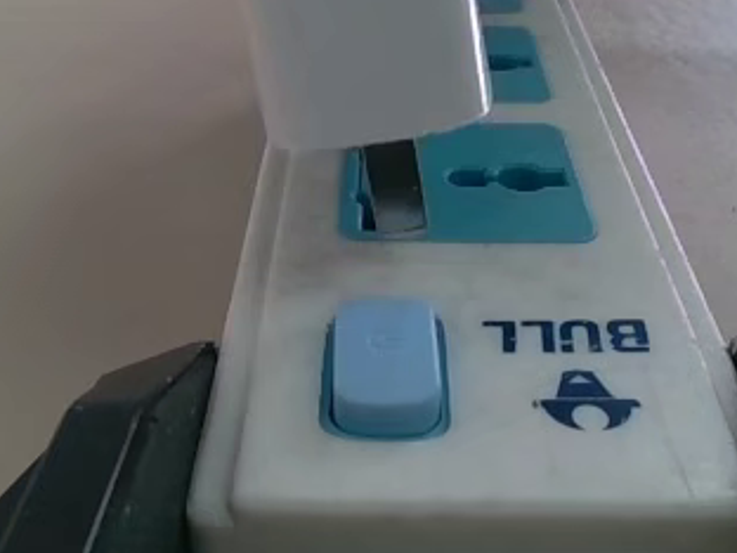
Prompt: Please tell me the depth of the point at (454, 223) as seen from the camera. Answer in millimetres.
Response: 123 millimetres

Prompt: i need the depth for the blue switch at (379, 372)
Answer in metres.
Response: 0.093 metres

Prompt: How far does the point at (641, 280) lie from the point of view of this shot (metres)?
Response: 0.113 metres

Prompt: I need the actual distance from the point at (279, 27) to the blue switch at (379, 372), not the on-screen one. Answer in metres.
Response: 0.035 metres

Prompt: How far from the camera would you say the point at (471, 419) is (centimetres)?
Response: 9.1 centimetres

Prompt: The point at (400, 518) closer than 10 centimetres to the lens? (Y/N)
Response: Y

